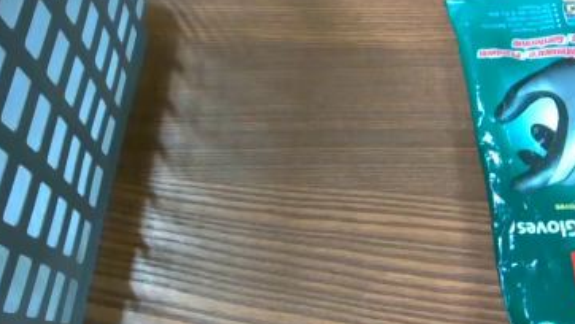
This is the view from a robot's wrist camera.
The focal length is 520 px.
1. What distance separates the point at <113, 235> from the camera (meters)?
0.367 meters or so.
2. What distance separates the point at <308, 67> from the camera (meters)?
0.406 meters or so.
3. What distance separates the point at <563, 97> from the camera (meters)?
0.360 meters or so.
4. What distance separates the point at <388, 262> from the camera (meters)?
0.343 meters or so.
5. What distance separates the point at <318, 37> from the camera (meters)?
0.417 meters or so.
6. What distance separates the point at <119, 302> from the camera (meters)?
0.348 meters or so.
